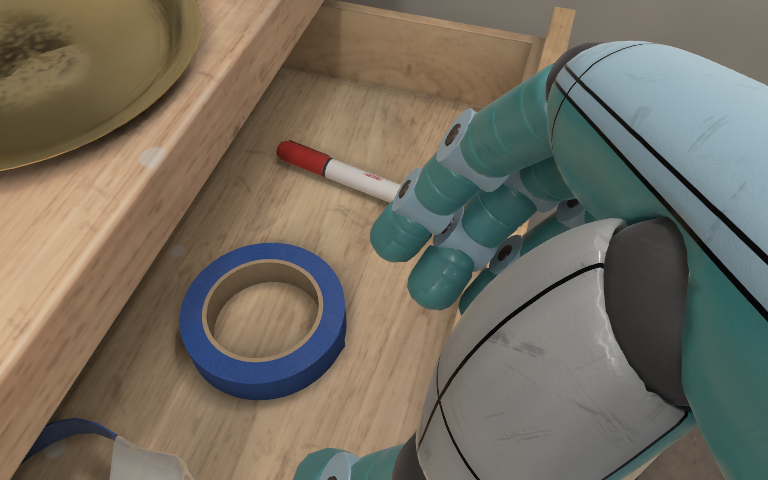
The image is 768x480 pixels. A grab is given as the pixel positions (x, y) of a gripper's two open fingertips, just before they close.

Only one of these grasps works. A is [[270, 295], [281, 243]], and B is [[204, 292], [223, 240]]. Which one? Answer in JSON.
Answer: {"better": "A", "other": "finger_hits_object"}

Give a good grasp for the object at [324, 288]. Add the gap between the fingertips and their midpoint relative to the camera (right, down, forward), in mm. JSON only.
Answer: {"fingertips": [[293, 324], [306, 236]], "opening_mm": 79, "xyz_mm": [-62, 28, 475]}

